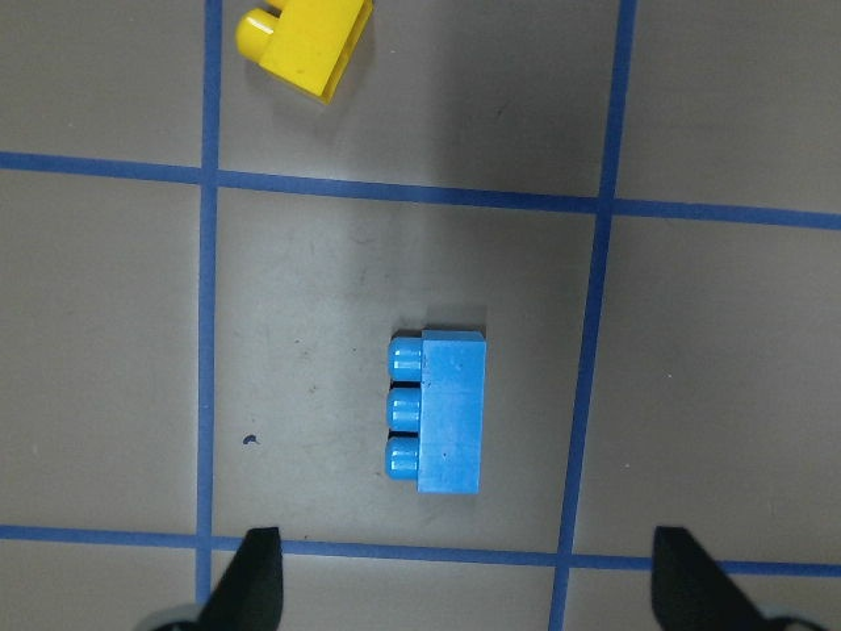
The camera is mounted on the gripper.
Prompt: If the camera image were accidentally flipped horizontally once, which side of the gripper would the yellow block at (x=305, y=46) be on, right or left?
Response: Right.

Prompt: Using pixel coordinates with the origin at the top-left corner, does the blue block at (x=436, y=406) have a larger x value than the yellow block at (x=305, y=46)?
Response: Yes.

